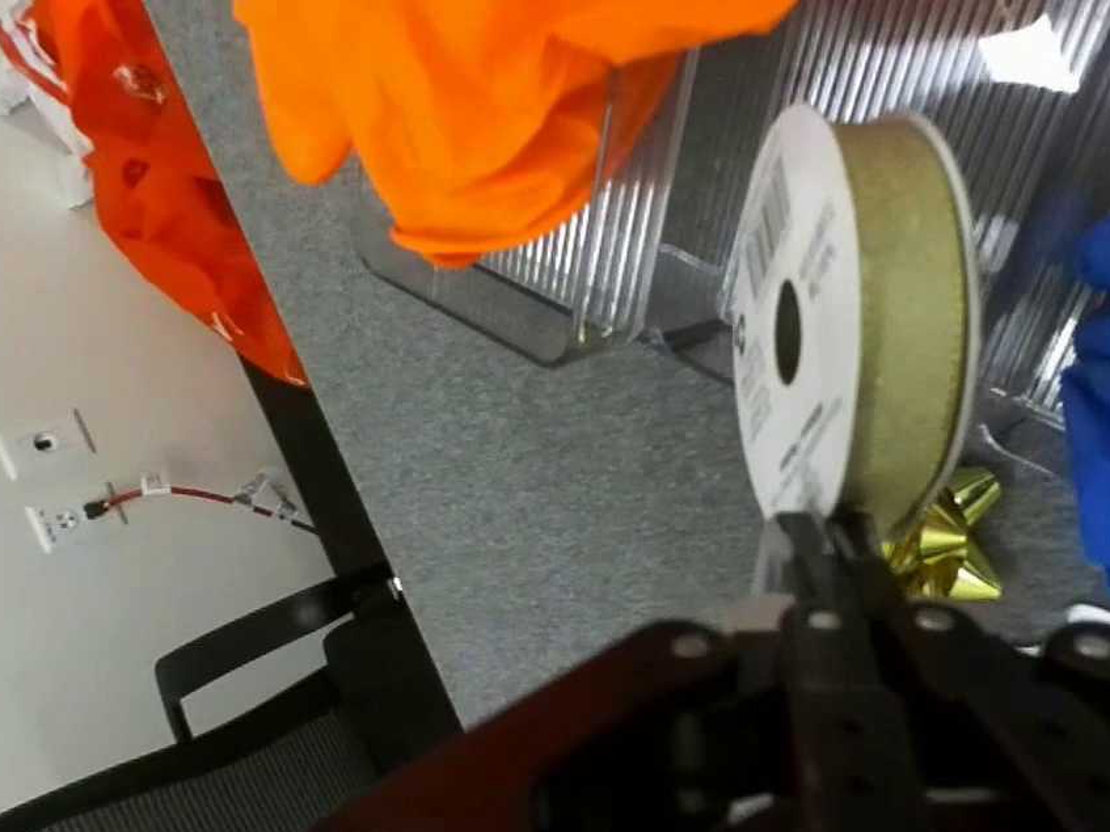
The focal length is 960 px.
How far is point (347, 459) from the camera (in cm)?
47.6
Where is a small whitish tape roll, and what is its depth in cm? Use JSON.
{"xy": [855, 305], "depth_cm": 14.9}
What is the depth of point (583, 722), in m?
0.104
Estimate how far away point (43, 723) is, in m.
1.434
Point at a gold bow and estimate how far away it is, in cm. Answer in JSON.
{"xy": [942, 565], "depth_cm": 28.1}
